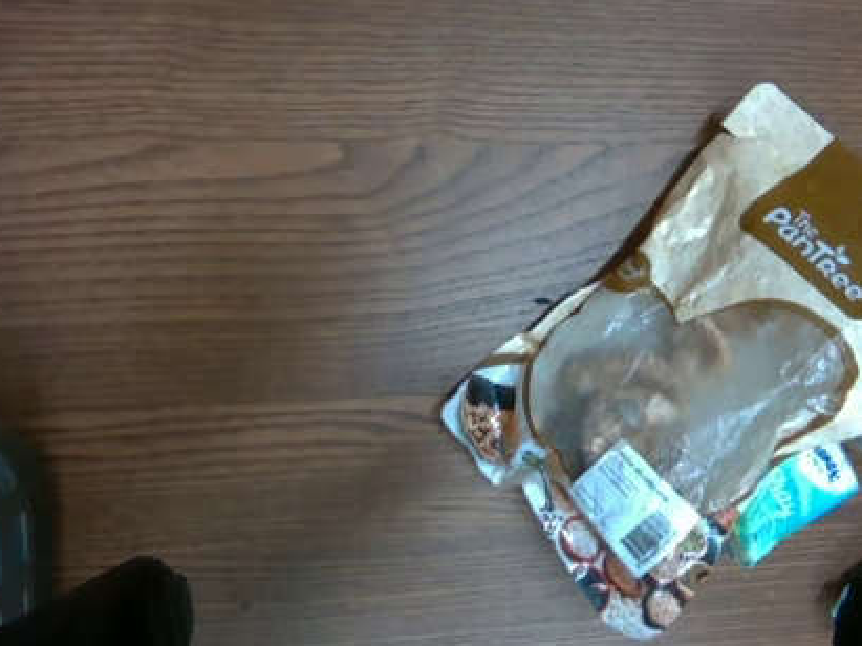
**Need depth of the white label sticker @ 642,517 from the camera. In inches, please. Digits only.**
11.4

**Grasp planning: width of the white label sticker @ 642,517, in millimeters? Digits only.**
34

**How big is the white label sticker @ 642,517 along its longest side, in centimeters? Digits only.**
4.8

